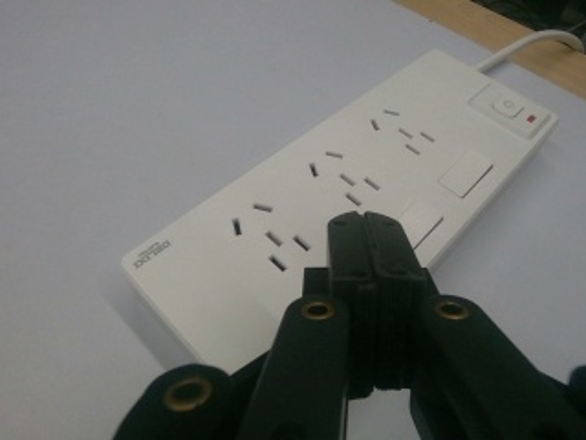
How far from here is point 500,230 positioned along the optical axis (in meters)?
0.195

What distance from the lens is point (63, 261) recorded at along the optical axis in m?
0.178

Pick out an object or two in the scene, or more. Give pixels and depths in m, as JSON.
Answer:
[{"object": "power strip", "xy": [343, 184], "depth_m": 0.175}]

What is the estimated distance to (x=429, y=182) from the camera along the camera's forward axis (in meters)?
0.177

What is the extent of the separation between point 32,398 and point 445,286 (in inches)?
6.59

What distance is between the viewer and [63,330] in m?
0.160

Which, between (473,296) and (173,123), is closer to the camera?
(473,296)

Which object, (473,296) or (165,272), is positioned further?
(473,296)

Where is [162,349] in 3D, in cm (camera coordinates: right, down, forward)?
(-5.0, 5.0, 15.7)

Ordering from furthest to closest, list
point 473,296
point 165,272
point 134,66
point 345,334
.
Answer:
point 134,66, point 473,296, point 165,272, point 345,334

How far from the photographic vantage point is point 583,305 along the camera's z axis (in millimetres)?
173

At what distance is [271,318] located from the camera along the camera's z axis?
5.53 inches

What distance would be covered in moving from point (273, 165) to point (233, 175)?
3.6 cm

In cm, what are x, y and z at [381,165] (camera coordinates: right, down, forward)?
(4.1, -2.5, 18.2)

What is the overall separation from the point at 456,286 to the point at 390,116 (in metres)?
0.091

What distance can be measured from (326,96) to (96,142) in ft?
0.442

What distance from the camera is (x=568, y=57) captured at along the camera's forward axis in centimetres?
32.1

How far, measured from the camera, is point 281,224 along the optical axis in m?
0.162
